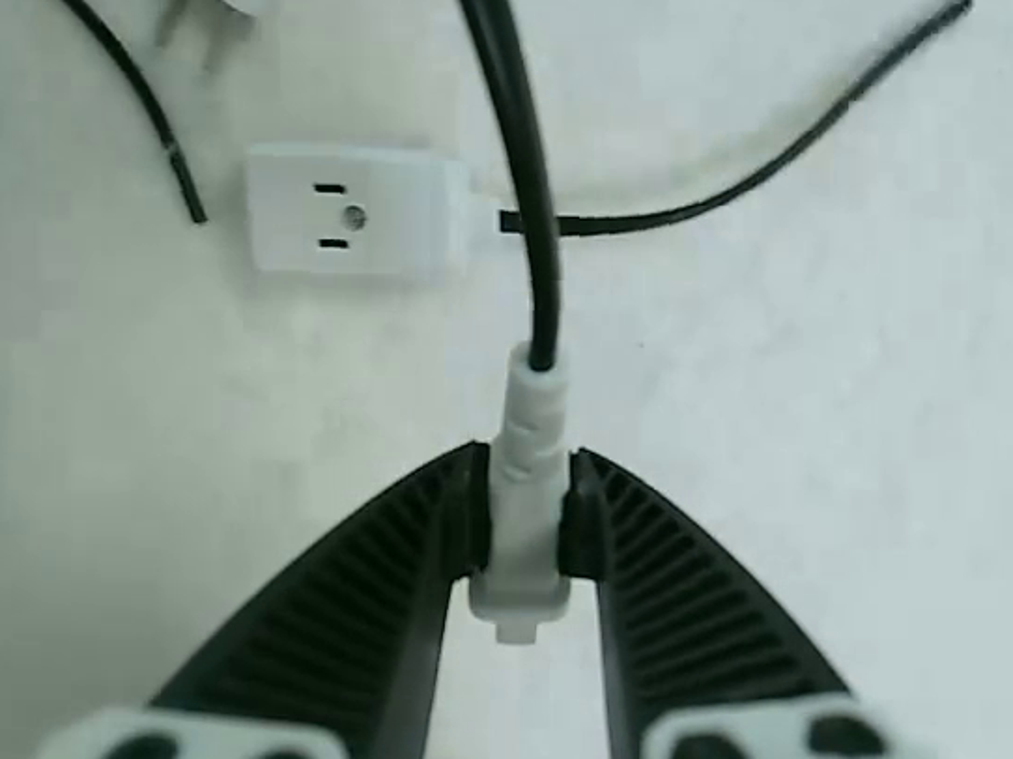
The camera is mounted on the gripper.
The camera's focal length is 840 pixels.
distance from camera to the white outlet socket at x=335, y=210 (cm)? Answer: About 18.8 centimeters.
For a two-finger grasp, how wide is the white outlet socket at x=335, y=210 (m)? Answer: About 0.029 meters.
